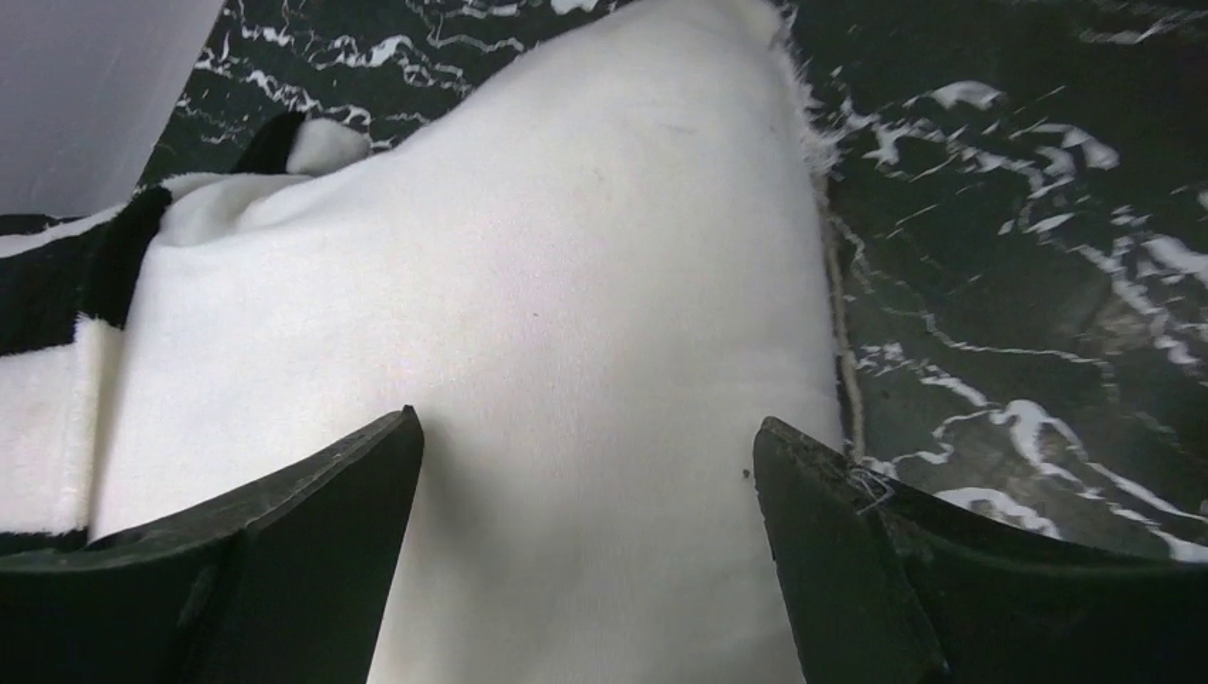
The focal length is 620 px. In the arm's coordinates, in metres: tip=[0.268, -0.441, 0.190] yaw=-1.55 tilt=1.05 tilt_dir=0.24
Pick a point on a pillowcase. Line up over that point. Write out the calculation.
Pillowcase: at (57, 285)
Where the gripper would land: (586, 421)
Gap right in the image ≈ -0.191 m
Gap up in the image ≈ 0.048 m
Image right, in the arm's axes = (cos(yaw), sin(yaw)) = (cos(-1.55), sin(-1.55)) = (0.021, -1.000)
Image up, in the arm's axes = (-sin(yaw), cos(yaw)) = (1.000, 0.021)
Move = gap right * image right + gap up * image up = -0.191 * (0.021, -1.000) + 0.048 * (1.000, 0.021) = (0.044, 0.192) m
Target = tip + move = (0.268, -0.441) + (0.044, 0.192) = (0.312, -0.249) m
Distance to move = sqrt(0.044^2 + 0.192^2) = 0.197 m
Lined up to begin with (within 0.02 m)? 0.197 >= 0.02, so no
